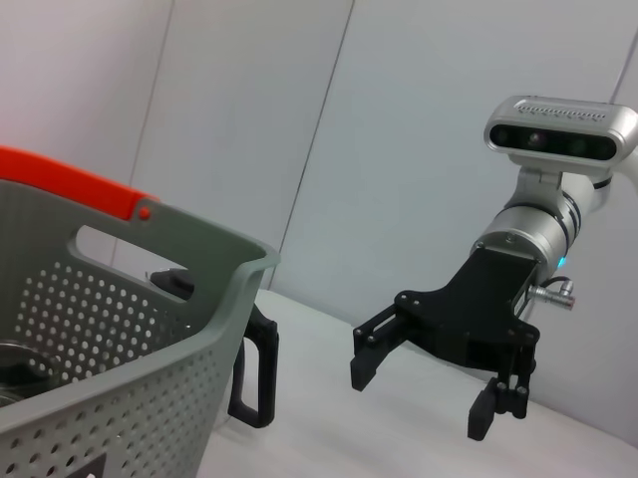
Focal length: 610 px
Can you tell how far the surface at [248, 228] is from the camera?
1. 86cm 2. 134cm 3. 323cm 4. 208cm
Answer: 1
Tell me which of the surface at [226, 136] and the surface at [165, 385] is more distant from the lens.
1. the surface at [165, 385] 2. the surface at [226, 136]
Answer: 2
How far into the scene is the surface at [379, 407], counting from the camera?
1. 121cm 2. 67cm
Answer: 2
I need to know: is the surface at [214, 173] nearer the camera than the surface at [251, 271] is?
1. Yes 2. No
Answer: 2
